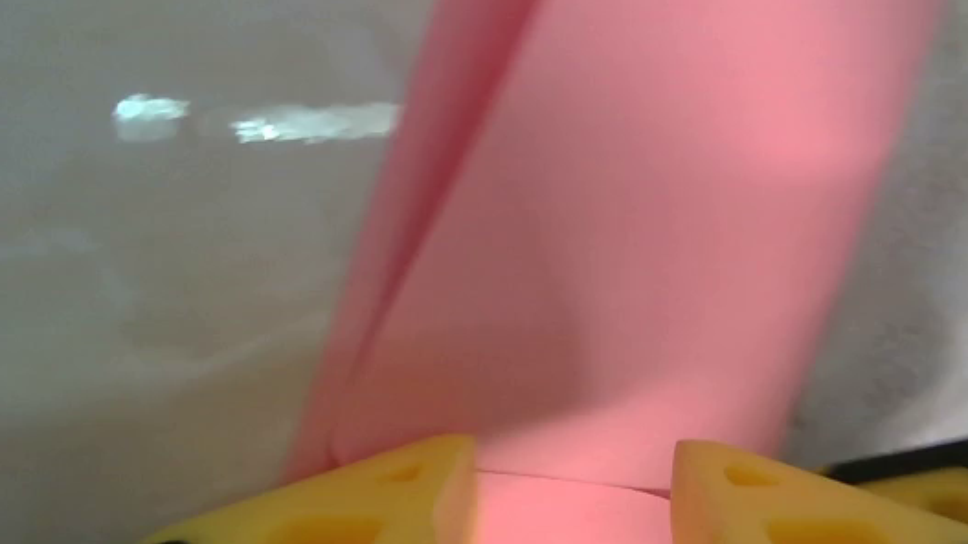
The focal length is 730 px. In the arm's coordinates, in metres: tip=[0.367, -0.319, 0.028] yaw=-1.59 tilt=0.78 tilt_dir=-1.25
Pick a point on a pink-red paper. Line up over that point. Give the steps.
Pink-red paper: at (684, 22)
Where the gripper would land: (522, 440)
Gap right in the picture ~ 0.030 m
Gap up in the picture ~ 0.058 m
Picture right, in the arm's axes = (cos(yaw), sin(yaw)) = (cos(-1.59), sin(-1.59)) = (-0.019, -1.000)
Picture up, in the arm's axes = (-sin(yaw), cos(yaw)) = (1.000, -0.019)
Move = gap right * picture right + gap up * picture up = 0.030 * (-0.019, -1.000) + 0.058 * (1.000, -0.019) = (0.057, -0.031) m
New position = tip + move = (0.367, -0.319) + (0.057, -0.031) = (0.424, -0.350) m
Length of the move = sqrt(0.057**2 + (-0.031)**2) = 0.065 m
Lined up to begin with (within 0.02 m)? 0.065 >= 0.02, so no
